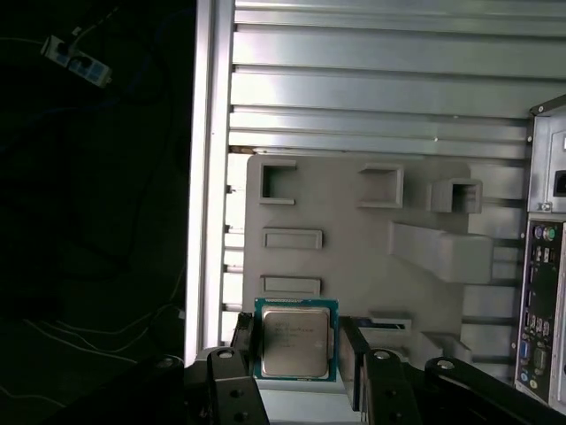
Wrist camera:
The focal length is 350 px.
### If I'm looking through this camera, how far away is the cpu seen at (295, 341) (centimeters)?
Looks like 15.4 centimeters.

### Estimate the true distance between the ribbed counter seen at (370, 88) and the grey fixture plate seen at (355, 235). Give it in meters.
Close to 0.144 meters.

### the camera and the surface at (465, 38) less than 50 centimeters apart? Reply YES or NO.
YES

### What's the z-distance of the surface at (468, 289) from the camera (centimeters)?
About 34.8 centimeters.

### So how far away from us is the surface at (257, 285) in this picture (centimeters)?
Around 34.3 centimeters.

